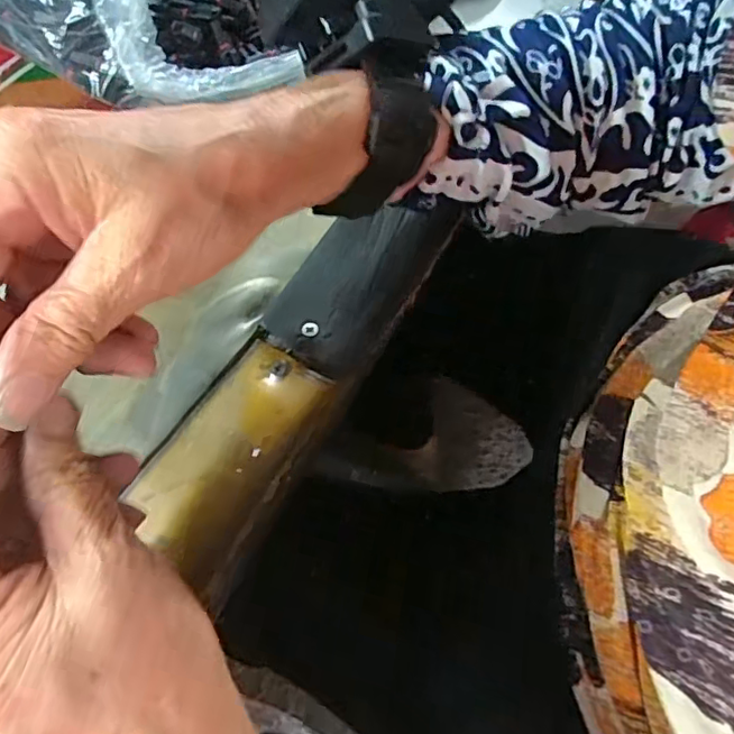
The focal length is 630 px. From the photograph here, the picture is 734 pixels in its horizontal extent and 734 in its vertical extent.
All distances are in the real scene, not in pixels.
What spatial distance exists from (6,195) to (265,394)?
15.5 centimetres

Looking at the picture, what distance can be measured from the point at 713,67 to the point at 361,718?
390mm

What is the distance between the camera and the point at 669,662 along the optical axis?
0.288 meters

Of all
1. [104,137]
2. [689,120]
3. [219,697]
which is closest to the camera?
[104,137]

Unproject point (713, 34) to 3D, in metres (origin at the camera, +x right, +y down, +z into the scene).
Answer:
(0.130, -0.131, 0.242)

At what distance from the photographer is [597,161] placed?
0.885 ft

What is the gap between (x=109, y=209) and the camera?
5.96 inches

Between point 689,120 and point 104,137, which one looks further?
point 689,120

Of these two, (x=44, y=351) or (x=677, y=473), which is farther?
(x=677, y=473)

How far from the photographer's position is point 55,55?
32.4 centimetres

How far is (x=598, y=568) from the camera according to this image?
0.349 m

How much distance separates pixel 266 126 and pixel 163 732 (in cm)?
15.6

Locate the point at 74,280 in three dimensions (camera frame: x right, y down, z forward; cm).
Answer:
(-7.9, -2.4, 15.6)

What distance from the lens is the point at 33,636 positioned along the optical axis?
0.150 meters

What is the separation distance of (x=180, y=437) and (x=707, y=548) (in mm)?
208

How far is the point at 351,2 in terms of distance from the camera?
18.9 cm

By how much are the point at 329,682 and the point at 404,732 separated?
49mm

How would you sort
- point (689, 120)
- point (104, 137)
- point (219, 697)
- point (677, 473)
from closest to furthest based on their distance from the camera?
point (104, 137), point (219, 697), point (689, 120), point (677, 473)

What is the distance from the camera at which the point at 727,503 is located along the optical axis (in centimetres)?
26.8

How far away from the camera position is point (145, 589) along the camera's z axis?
0.169 meters

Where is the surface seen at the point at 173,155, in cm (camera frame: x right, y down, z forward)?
(-5.3, -5.8, 15.4)

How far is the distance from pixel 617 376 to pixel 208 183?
11.53 inches
